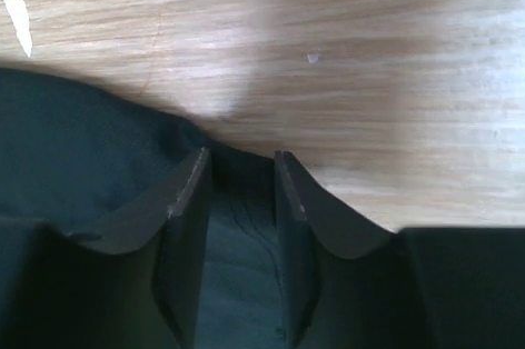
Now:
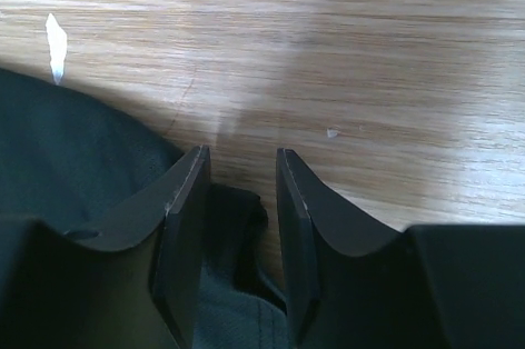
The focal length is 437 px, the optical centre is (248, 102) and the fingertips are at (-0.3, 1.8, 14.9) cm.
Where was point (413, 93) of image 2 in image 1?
out of view
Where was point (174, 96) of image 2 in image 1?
[144, 46]
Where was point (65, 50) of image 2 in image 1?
[27, 18]
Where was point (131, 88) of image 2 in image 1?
[101, 46]
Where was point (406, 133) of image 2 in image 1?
[391, 44]
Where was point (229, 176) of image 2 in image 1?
[215, 120]
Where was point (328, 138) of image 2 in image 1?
[310, 64]
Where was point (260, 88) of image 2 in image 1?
[231, 22]
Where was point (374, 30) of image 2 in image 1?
out of view
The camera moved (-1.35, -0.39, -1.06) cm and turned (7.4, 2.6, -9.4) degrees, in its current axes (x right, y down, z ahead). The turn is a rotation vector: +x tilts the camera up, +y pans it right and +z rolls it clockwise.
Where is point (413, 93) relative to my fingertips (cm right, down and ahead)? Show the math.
Same point in image 1: out of view, so can't triangulate
Estimated depth ≈ 13.2 cm
Right of the camera = (x - centre x) * depth / focal length = (413 - 248) * 13.2 / 437 = 5.0 cm
Down from the camera = (y - centre y) * depth / focal length = (93 - 102) * 13.2 / 437 = -0.3 cm
Offset = (right, down, depth) - fingertips = (5.0, -0.3, 13.2) - (-0.3, 1.8, 14.9) = (5.3, -2.1, -1.7) cm
Would closing now pinch that exact spot? no
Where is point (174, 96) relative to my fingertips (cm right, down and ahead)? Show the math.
Same point in image 1: (144, 46)
Lens distortion: small
Without the rotation = (144, 46) rotated by (-7.4, -2.6, 9.4) degrees = (130, 84)
Shift in x = 130 - 174 = -44 px
Pixels from centre = 130 - 248 = -118 px
Depth = (focal length * move right - pixels from centre * move ahead) / shift = (437 * (-1.35) - (-118) * (-1.06)) / (-44) = (-589.95 - 125.08) / (-44) = -715.03 / (-44) = 16.3 cm
Right of the camera = (x - centre x) * depth / focal length = (174 - 248) * 16.3 / 437 = -2.8 cm
Down from the camera = (y - centre y) * depth / focal length = (96 - 102) * 16.3 / 437 = -0.2 cm
Offset = (right, down, depth) - fingertips = (-2.8, -0.2, 16.3) - (-0.3, 1.8, 14.9) = (-2.5, -2.0, 1.4) cm
Would closing now pinch that exact spot? no
